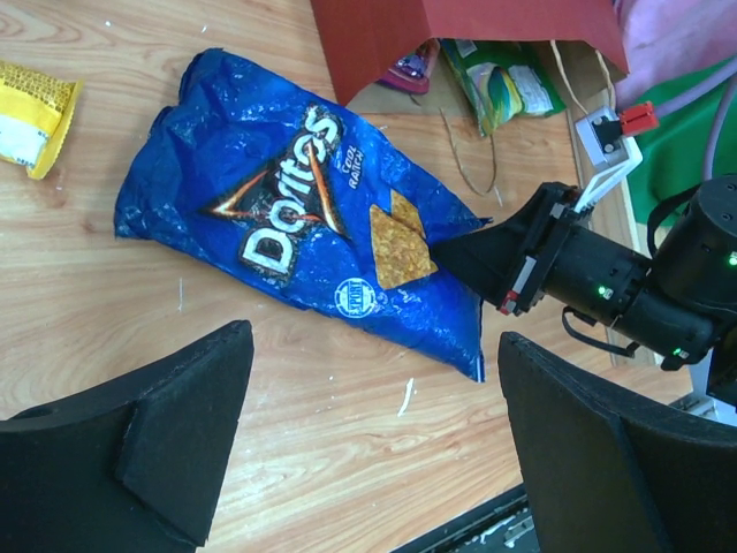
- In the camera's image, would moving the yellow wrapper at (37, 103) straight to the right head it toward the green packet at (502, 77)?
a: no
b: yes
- b
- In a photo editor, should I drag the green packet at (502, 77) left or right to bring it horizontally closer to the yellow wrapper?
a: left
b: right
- a
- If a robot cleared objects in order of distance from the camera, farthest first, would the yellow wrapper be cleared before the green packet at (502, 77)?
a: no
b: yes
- a
